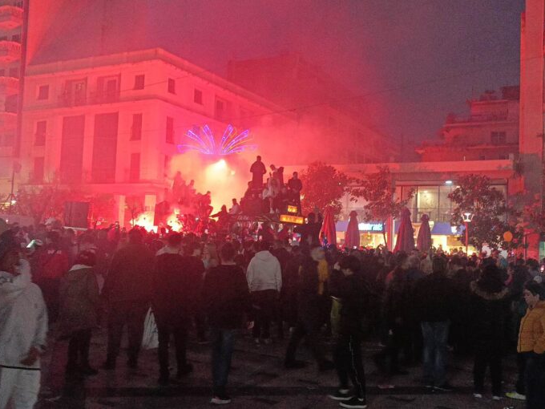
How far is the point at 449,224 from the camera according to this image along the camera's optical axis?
32380 mm

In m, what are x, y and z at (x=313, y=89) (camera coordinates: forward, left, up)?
(59.57, -4.42, 12.28)

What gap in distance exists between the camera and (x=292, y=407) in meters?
6.48

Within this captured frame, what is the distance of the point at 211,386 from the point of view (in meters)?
7.21

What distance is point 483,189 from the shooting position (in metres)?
27.5

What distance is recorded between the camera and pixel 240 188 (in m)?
46.5

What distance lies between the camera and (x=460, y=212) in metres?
28.1

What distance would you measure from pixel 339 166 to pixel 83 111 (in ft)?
73.0

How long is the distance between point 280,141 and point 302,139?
2.72m

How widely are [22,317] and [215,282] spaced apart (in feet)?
8.46

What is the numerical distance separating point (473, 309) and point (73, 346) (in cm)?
518

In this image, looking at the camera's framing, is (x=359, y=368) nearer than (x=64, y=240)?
Yes

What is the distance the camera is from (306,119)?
2209 inches

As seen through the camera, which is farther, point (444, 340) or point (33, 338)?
point (444, 340)

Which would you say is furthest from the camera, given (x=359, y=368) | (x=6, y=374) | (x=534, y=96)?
(x=534, y=96)

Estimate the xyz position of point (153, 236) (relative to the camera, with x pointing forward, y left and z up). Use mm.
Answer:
(14722, 3114, -830)

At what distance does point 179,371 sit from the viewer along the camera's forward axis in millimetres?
7451

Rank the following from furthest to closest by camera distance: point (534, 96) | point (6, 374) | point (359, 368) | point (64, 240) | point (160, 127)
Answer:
point (160, 127) → point (534, 96) → point (64, 240) → point (359, 368) → point (6, 374)

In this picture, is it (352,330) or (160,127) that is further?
(160,127)

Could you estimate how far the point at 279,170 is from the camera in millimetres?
16484

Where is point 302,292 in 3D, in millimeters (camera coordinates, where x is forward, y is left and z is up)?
(8054, -436, -1267)

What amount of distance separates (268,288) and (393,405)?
311 cm

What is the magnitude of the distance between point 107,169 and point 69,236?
35521mm
